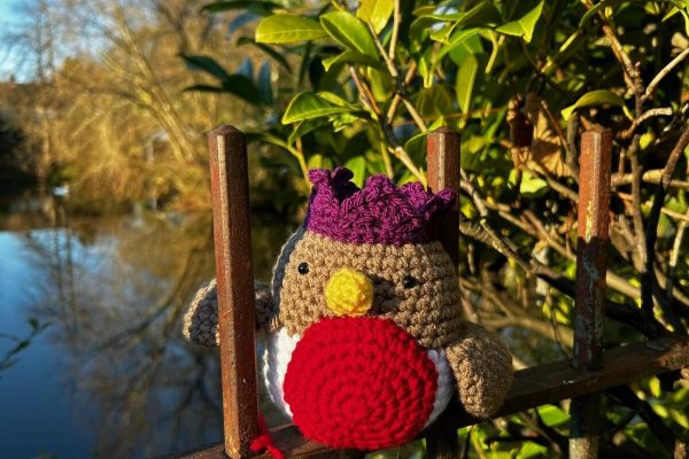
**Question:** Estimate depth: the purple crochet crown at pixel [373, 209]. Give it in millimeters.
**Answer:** 385 millimeters

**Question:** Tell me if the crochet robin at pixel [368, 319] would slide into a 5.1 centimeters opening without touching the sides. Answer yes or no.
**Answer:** no

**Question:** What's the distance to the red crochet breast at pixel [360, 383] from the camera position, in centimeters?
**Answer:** 36.9 centimeters

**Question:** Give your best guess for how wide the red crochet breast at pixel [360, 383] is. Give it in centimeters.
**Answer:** 6.1 centimeters

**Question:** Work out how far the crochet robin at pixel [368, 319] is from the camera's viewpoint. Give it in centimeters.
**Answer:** 37.8 centimeters

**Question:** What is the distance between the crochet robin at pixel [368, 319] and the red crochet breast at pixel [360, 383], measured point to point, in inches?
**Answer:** 1.1 inches

